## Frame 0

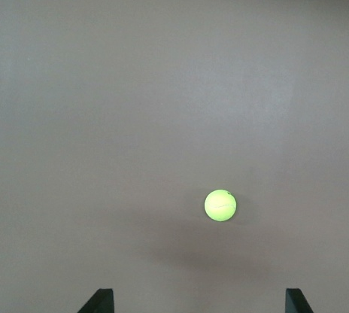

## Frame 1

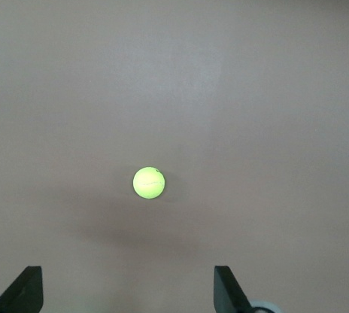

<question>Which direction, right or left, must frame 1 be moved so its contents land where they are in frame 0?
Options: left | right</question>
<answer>right</answer>
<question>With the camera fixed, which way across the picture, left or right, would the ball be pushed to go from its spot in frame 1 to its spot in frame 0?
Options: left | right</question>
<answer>right</answer>
